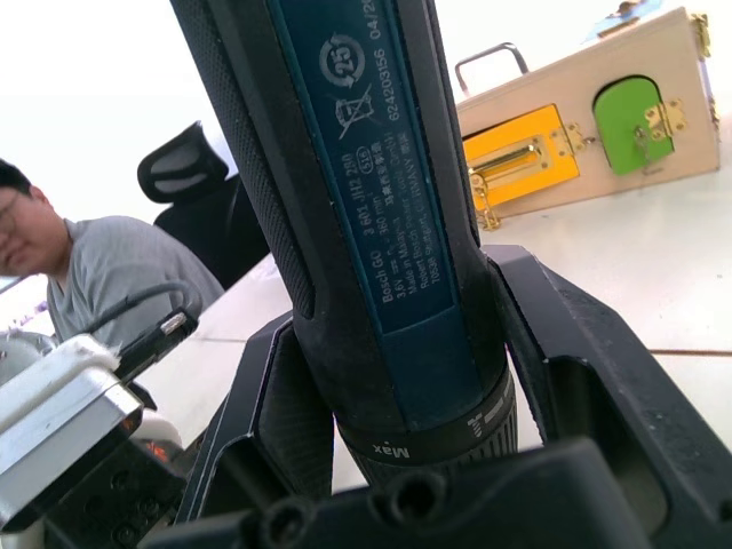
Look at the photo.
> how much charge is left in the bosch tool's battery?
i can't tell the battery level from this photo.
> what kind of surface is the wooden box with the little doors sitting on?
it's sitting on a white tabletop.
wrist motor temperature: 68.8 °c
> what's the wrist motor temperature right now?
the wrist motor is at 68.8 °c.
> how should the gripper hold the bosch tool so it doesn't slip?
firmly around the body
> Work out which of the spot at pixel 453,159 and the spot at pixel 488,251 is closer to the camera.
the spot at pixel 453,159
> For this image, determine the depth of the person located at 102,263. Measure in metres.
0.892m
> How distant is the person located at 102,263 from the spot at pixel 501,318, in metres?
0.992m
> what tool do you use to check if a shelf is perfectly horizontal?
a spirit level
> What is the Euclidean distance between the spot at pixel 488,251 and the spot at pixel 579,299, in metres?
0.022m
